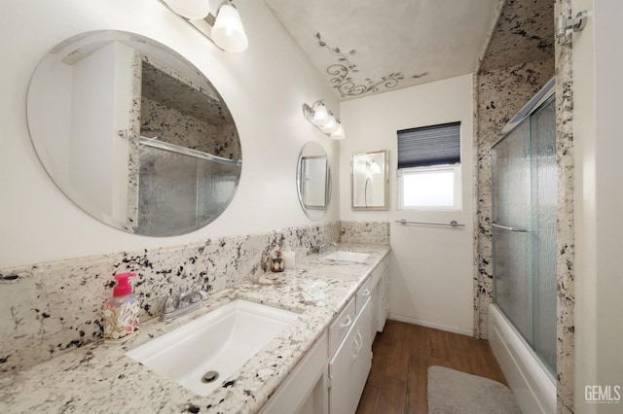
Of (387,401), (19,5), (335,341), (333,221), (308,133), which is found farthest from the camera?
(333,221)

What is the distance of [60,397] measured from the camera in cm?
43

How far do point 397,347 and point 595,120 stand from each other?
1.94 m

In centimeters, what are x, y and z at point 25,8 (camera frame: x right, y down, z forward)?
(-72, -50, 53)

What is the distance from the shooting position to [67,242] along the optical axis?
0.58 m

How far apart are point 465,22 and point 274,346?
2237 millimetres

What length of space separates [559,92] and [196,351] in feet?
5.20

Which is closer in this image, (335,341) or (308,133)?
(335,341)

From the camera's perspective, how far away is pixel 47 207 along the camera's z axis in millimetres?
554

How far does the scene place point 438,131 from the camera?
2.14 m

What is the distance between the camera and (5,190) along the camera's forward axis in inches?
19.5

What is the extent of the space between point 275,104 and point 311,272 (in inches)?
44.9

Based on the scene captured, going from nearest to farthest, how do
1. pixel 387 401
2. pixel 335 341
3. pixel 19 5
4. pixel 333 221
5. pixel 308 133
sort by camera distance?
pixel 19 5
pixel 335 341
pixel 387 401
pixel 308 133
pixel 333 221

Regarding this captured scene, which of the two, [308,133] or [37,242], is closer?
[37,242]

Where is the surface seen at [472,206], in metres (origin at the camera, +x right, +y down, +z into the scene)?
(1.51, 0.00, 1.97)

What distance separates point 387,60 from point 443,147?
99 cm

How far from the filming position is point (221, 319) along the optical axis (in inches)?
33.2

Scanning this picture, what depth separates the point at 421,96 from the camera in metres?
2.19

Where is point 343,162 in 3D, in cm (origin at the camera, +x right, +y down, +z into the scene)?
(38, -53, 252)

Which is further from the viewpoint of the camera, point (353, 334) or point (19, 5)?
point (353, 334)

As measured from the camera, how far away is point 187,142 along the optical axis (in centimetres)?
90

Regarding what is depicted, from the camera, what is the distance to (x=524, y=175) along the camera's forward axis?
1.39 metres

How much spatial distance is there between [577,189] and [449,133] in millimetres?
1657
